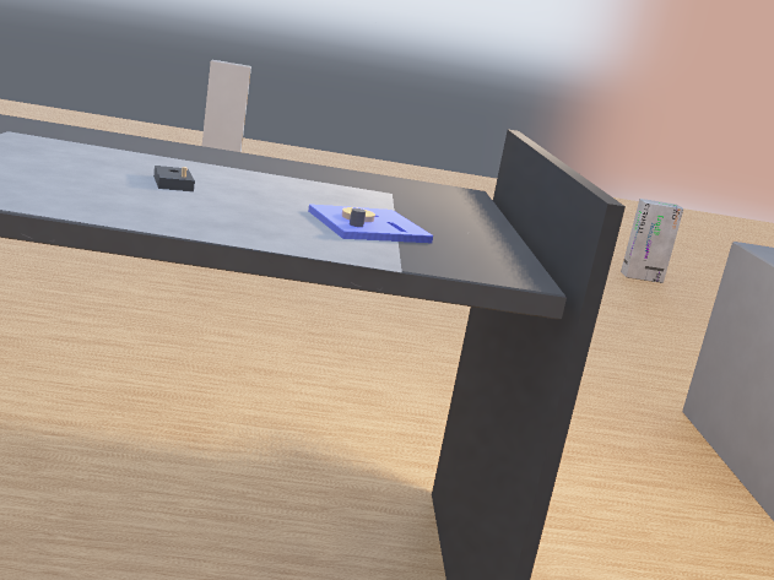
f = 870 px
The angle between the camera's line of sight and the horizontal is 17°.
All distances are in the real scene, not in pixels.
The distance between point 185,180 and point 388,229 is 0.284 m.
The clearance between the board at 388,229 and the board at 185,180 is 0.155 m.
